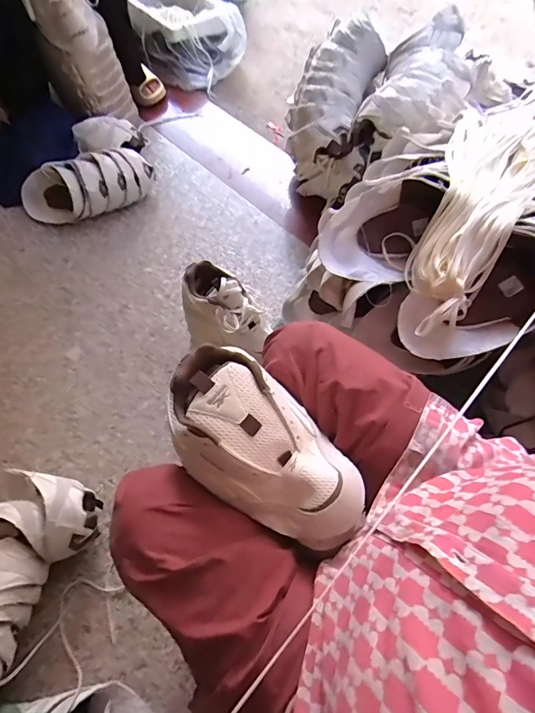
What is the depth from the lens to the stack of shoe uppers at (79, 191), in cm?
111.2
